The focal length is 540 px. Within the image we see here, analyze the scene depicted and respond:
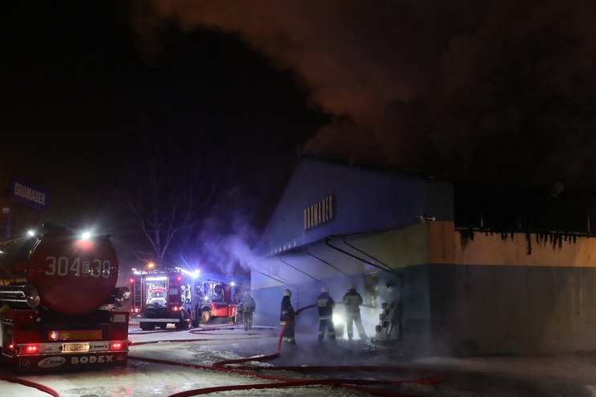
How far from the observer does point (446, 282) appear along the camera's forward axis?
1258 cm

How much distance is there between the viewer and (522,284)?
13.1 m

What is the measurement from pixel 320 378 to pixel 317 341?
7842 millimetres

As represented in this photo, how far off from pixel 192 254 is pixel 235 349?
24528 millimetres

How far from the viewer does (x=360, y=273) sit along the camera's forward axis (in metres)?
16.7

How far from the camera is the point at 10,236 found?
13387 mm

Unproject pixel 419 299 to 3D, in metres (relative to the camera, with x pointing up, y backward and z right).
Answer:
(-2.44, -12.88, 2.94)

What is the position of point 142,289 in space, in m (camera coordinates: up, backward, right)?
(-4.09, -24.10, -6.98)

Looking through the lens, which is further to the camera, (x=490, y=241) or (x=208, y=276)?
(x=208, y=276)

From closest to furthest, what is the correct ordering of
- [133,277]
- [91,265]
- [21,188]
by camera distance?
[91,265], [21,188], [133,277]

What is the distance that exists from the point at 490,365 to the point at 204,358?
20.2 feet

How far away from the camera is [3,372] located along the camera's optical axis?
377 inches

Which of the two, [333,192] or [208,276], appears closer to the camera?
[333,192]

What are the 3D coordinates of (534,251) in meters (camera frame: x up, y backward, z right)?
(-1.34, -13.35, 5.96)

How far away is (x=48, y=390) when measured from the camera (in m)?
7.21

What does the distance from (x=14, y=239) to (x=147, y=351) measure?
475 centimetres

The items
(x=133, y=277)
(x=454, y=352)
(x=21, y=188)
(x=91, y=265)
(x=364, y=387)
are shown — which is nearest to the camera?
(x=364, y=387)

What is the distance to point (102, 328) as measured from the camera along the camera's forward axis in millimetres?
9929

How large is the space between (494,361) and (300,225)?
12380 mm

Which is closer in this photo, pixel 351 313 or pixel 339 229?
pixel 351 313

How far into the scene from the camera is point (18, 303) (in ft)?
32.5

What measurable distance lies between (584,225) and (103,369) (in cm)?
1212

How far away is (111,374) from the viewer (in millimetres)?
9345
